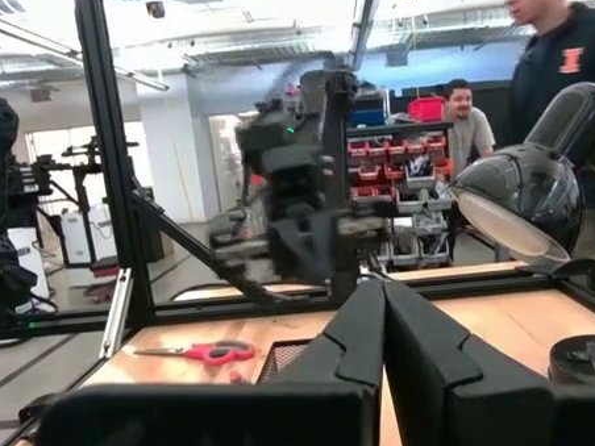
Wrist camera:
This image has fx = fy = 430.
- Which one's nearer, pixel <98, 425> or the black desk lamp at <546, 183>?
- Pixel <98, 425>, by the look of it.
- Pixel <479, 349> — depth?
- Estimated at 64mm.
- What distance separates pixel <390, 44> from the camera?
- Looks like 4518mm.
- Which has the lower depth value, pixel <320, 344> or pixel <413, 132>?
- Pixel <320, 344> is the nearer one.
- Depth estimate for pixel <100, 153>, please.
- 724mm or so.
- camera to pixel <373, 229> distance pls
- Estimated at 439mm.
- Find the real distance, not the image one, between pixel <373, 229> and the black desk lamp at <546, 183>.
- Straight line: 168mm.
